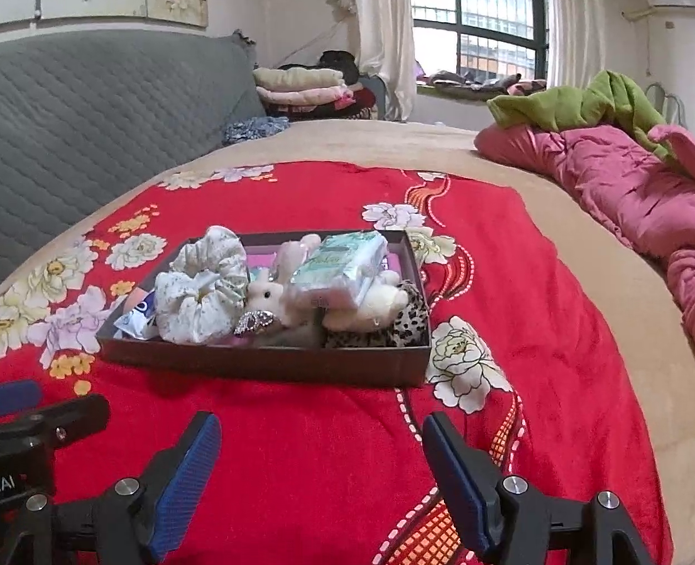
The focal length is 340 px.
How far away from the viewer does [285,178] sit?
69.8 cm

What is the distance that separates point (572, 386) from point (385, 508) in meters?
0.197

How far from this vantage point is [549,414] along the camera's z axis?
0.721ft

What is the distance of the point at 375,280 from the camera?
0.262 m

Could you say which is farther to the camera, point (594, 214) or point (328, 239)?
point (594, 214)

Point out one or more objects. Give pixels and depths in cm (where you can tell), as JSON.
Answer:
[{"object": "tissue pack", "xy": [339, 272], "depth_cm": 22.9}, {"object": "tan bedspread", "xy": [598, 300]}, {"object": "shallow dark box", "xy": [264, 364], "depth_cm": 24.9}, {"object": "pale floral scrunchie", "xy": [202, 295], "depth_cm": 25.7}, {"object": "white plush rabbit", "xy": [267, 297], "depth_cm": 24.8}]

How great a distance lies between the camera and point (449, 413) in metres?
0.229

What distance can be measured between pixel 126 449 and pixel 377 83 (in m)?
2.762

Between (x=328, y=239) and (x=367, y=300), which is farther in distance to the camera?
(x=328, y=239)

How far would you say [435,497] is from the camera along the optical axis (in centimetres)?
17.8

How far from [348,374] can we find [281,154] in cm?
91.0

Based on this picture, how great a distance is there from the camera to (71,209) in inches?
24.33

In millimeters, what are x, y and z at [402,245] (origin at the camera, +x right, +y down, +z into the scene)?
(69, -47, 431)

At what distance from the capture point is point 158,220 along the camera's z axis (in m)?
0.559

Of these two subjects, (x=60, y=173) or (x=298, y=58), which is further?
(x=298, y=58)

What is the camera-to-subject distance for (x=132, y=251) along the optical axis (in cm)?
46.6

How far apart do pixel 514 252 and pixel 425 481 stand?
1.179ft

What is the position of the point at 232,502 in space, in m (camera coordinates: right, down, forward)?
(-0.070, 0.135, 0.173)
